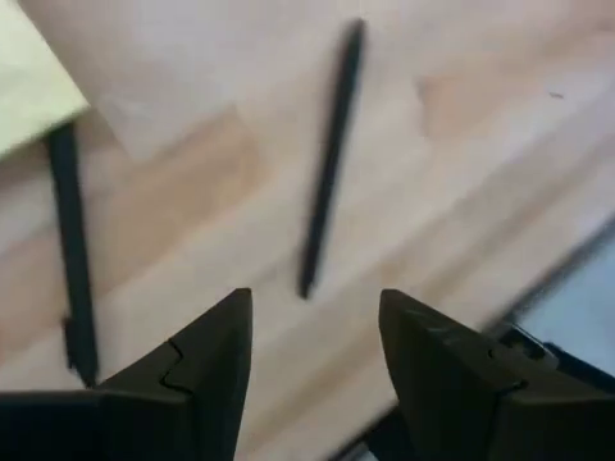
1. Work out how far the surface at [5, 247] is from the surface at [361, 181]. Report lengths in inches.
roughly 6.8 in
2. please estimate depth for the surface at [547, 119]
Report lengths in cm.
29.7 cm, roughly.
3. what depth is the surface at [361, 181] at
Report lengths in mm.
235 mm from the camera.
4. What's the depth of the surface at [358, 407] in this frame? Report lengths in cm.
It's roughly 32.7 cm from the lens.
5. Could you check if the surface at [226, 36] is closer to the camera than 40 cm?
Yep
